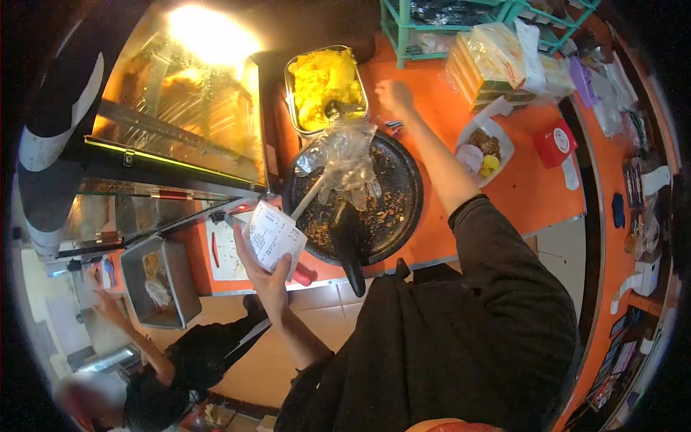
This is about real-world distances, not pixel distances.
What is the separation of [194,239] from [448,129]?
91.3cm

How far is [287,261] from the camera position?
0.318 m

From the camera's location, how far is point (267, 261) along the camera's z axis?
0.308m

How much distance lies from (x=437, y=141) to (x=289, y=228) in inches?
11.33

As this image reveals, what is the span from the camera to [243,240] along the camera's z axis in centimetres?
30.1

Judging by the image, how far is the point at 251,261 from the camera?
0.981 ft

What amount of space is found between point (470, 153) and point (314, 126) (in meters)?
0.418

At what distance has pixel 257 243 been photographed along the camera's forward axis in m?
0.306

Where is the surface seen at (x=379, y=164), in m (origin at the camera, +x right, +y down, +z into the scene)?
(0.076, -0.149, 0.544)

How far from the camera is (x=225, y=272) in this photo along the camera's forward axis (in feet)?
2.148

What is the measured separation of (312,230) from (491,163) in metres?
0.520

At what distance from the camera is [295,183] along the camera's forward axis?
55.3 centimetres

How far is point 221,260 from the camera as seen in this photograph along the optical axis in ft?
2.135

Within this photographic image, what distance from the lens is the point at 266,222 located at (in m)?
0.308

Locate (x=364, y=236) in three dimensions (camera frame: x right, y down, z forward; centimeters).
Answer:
(3.7, 3.2, 54.9)

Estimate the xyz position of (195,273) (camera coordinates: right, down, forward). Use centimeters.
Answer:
(-56.2, 18.3, 64.9)
